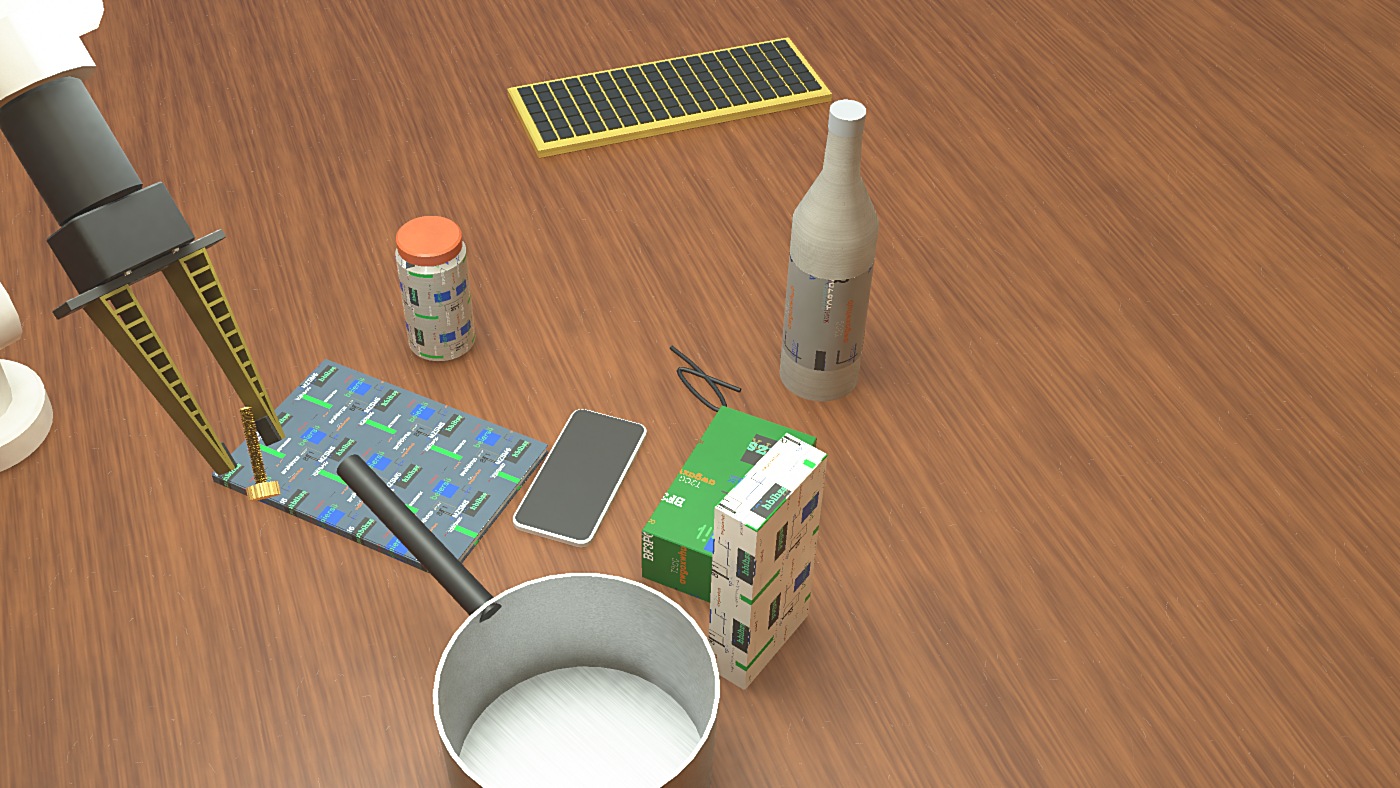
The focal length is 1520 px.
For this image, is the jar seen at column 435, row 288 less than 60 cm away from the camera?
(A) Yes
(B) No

B

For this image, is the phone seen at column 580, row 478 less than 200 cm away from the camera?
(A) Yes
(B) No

A

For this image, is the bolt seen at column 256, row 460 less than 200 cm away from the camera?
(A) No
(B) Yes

B

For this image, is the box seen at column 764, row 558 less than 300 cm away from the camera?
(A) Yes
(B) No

A

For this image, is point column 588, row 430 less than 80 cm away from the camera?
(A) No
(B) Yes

A

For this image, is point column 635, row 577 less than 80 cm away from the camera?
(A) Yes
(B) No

B

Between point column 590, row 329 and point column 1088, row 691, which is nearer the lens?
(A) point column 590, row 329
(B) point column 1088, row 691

B

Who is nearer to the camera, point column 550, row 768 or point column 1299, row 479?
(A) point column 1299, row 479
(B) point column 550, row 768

B

